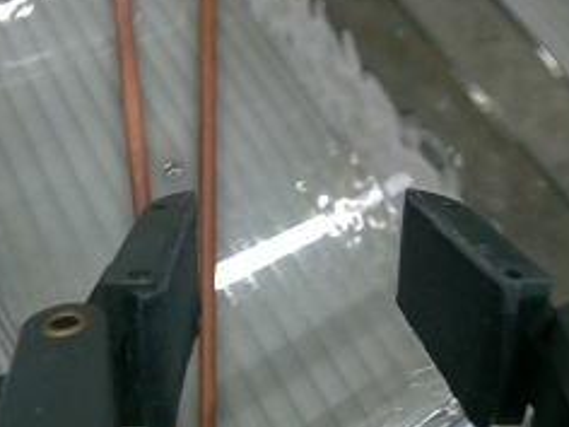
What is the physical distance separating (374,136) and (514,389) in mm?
150

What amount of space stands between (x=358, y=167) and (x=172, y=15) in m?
0.115

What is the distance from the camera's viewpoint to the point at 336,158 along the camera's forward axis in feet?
0.751

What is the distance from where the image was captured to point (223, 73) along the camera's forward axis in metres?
0.237

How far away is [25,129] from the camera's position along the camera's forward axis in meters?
0.205

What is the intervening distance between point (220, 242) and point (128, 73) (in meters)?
0.086

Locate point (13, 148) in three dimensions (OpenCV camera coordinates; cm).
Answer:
(-10.8, -2.6, 20.1)

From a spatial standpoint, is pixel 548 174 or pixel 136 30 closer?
pixel 548 174

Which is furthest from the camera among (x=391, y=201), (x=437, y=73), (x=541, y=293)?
(x=391, y=201)

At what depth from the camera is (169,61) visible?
234mm

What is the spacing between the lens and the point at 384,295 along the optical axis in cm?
20.8

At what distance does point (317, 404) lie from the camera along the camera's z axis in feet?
0.611

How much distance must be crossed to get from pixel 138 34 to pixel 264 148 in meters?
0.082

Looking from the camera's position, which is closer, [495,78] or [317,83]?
[495,78]

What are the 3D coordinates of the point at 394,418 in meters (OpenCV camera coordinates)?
(0.039, 0.073, 0.190)

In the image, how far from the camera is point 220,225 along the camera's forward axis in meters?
0.206

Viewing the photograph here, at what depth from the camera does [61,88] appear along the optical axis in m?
0.217

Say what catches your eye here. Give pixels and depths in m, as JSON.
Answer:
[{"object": "chopsticks", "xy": [206, 124], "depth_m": 0.217}]
